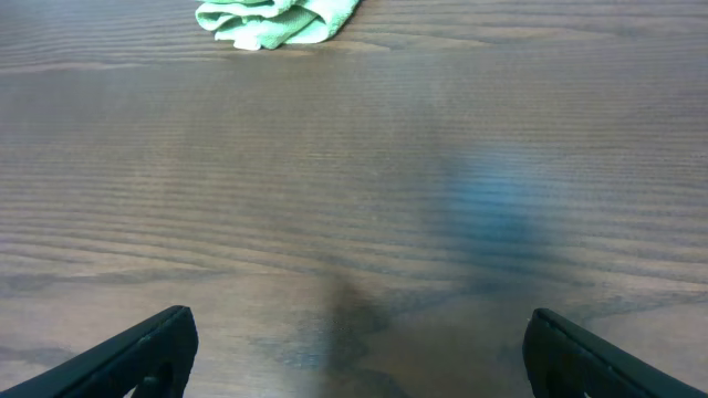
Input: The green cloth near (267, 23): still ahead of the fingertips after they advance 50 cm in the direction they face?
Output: No
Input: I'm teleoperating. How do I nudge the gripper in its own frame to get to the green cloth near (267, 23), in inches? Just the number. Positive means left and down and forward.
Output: (2.8, -2.9, 9.7)
